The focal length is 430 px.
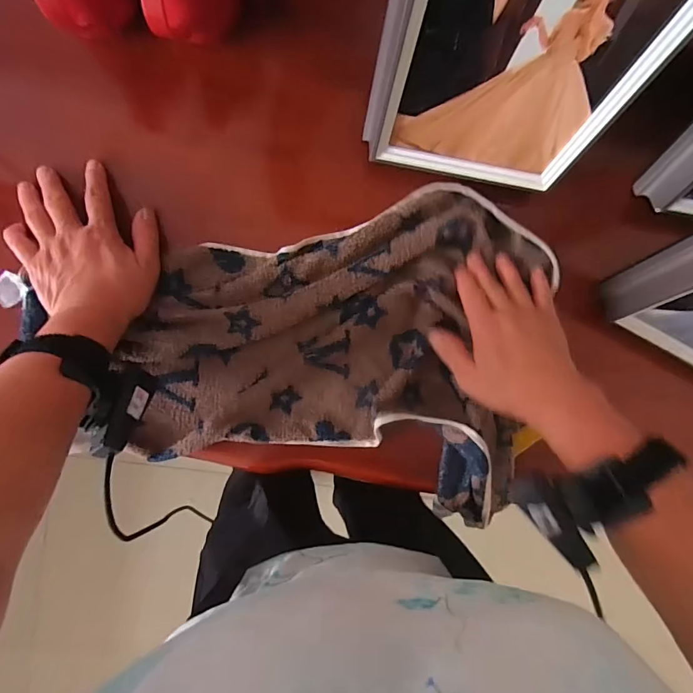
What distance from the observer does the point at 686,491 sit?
265 millimetres

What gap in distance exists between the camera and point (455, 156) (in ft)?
1.188

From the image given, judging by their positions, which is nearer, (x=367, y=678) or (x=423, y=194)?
(x=367, y=678)

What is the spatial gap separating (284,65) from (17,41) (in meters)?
0.249

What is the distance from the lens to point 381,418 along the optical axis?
368 mm

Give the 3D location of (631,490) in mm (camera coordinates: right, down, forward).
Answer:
(175, 88, 262)

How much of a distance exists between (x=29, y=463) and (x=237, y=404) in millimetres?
160

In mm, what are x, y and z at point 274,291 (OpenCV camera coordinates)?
(-65, -49, 381)

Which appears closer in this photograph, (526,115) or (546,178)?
(526,115)

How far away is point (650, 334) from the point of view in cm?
38.2

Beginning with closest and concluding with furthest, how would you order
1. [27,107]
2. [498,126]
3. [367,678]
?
[367,678]
[498,126]
[27,107]

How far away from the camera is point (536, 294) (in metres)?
0.366

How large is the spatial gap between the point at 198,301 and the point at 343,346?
13.6 cm

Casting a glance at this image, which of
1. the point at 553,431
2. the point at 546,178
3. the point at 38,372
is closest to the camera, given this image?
the point at 38,372

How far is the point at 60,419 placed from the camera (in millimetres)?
272

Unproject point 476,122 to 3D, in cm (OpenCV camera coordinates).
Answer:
(10.1, -17.3, 33.0)

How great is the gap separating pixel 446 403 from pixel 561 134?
0.236 metres

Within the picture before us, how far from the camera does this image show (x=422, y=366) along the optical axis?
0.398m

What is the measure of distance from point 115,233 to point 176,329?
0.092 metres

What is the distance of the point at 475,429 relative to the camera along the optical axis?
379 millimetres

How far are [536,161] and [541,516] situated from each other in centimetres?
28.0

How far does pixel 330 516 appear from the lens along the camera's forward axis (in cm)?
94.2

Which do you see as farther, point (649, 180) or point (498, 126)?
point (649, 180)
